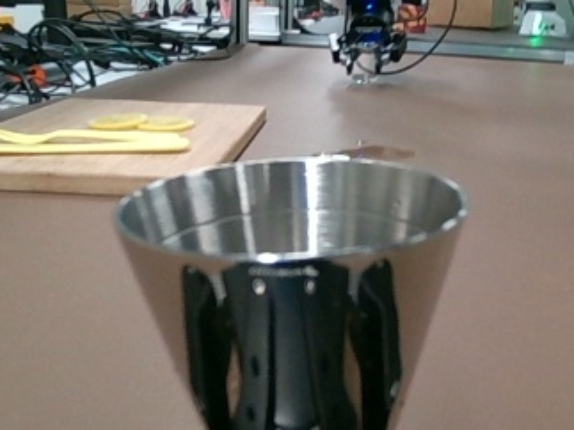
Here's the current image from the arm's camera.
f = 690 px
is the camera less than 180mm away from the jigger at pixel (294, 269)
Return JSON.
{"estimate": true}

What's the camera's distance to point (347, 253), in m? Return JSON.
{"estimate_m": 0.075}

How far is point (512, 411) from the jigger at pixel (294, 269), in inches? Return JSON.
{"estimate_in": 8.8}

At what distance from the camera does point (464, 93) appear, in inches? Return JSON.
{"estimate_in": 43.4}

